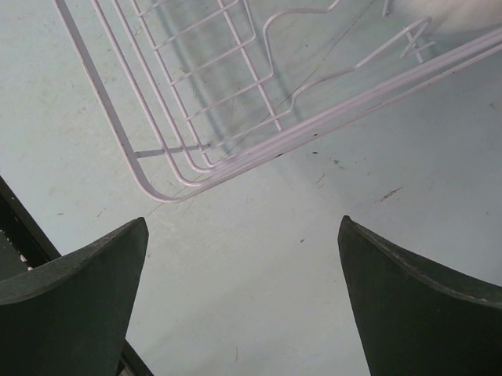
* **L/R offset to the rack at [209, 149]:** left 2.9 cm
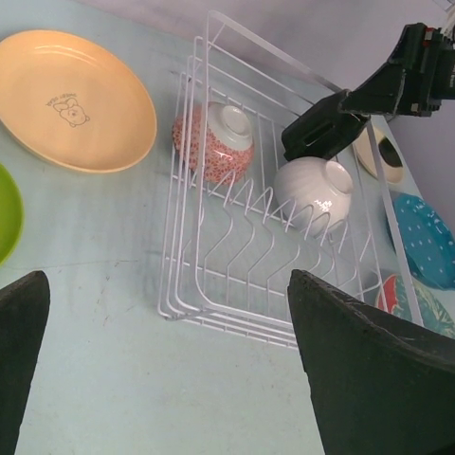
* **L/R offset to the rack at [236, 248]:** right 8.4 cm
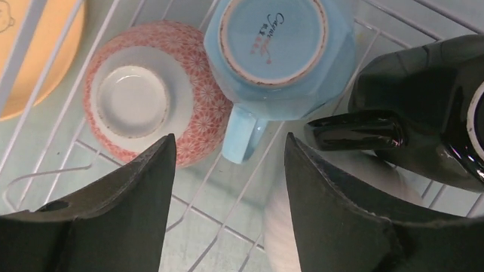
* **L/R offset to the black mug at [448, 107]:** right 9.4 cm
